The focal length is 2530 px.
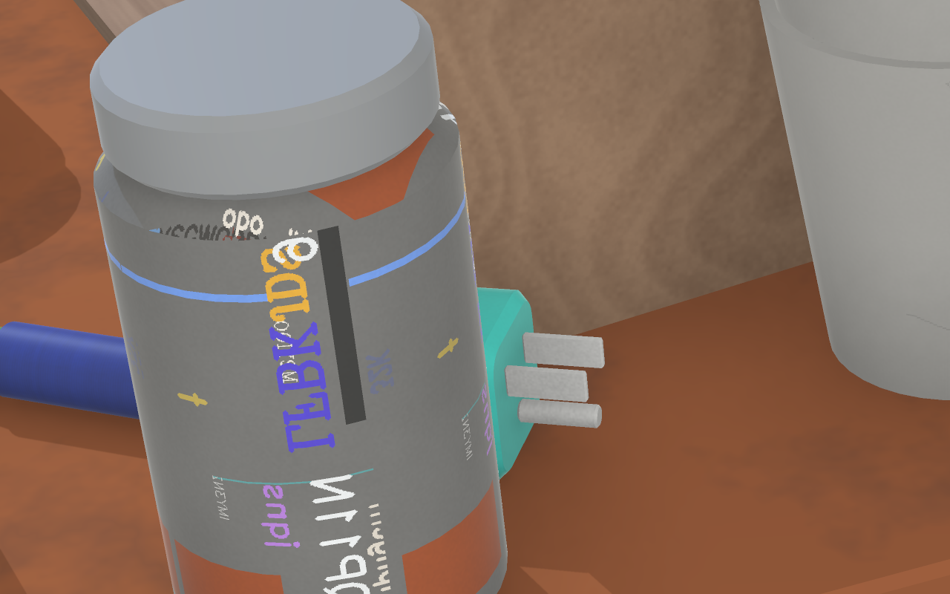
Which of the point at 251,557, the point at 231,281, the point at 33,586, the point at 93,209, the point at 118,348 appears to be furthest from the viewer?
the point at 93,209

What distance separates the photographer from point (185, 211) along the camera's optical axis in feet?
1.344

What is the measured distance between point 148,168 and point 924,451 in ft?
0.582

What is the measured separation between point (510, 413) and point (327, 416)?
0.288 ft

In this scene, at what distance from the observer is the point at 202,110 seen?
40.2cm

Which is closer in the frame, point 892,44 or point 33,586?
point 33,586

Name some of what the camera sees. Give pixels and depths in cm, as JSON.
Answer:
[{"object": "jar", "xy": [299, 298], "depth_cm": 41.1}]

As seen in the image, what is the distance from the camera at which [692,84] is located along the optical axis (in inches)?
21.20

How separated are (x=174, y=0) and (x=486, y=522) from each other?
1.021 ft

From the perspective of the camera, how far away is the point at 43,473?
0.527m

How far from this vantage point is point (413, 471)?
0.434 m

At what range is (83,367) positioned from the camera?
1.758ft

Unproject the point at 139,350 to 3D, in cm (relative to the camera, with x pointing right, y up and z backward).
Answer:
(-5.7, -0.9, -43.1)

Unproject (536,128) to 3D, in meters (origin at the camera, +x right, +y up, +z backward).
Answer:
(0.013, 0.035, -0.528)

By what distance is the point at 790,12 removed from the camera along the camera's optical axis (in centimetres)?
51.8

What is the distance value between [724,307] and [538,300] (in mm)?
43

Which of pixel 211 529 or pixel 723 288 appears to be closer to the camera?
pixel 211 529

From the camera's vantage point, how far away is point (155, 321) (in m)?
0.423
